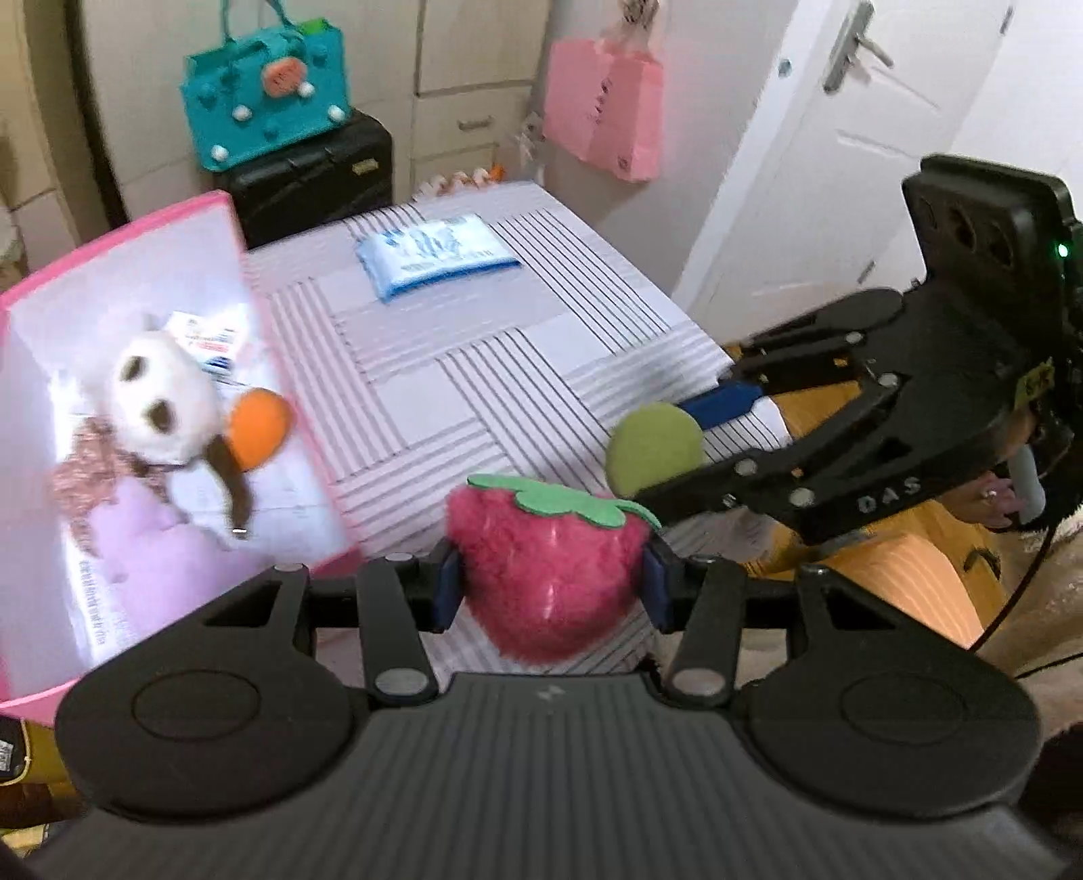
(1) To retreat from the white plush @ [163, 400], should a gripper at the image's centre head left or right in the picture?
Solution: Right
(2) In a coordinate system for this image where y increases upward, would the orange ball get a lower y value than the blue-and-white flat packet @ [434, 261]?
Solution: Yes
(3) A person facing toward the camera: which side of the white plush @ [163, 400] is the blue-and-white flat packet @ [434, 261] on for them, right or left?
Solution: Left
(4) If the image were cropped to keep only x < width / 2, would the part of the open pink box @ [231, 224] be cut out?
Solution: No
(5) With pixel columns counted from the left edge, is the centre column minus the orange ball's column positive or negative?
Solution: Positive
